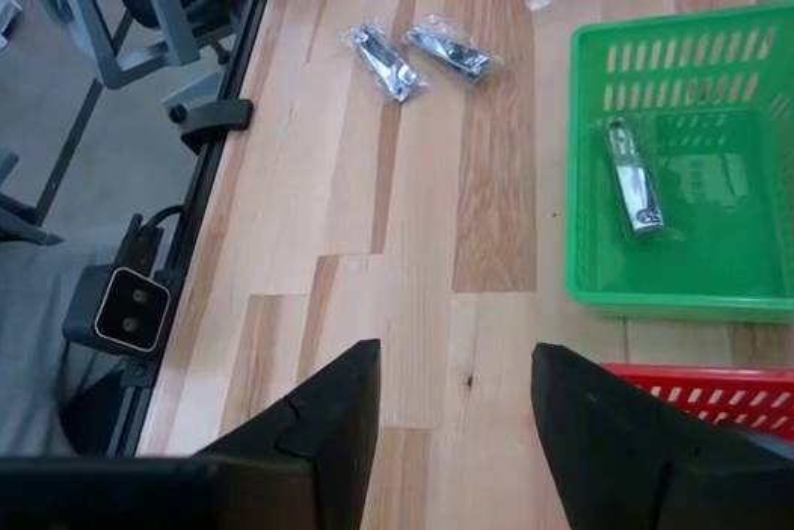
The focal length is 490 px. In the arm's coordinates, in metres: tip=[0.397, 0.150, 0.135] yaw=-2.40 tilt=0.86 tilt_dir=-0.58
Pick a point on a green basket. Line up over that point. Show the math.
Green basket: pixel (729, 80)
Going straight down, the gripper lands at: (515, 443)
Error right in the image: about 0.132 m
Error up in the image: about 0.175 m
Image right, in the arm's axes = (cos(yaw), sin(yaw)) = (cos(-2.40), sin(-2.40)) = (-0.737, -0.675)
Image up, in the arm's axes = (-sin(yaw), cos(yaw)) = (0.675, -0.737)
Move = error right * image right + error up * image up = 0.132 * (-0.737, -0.675) + 0.175 * (0.675, -0.737) = (0.021, -0.218) m
Target = tip + move = (0.397, 0.150) + (0.021, -0.218) = (0.418, -0.068) m
Distance to move = sqrt(0.021^2 + (-0.218)^2) = 0.219 m
Lined up already (within 0.02 m)? 0.219 >= 0.02, so no
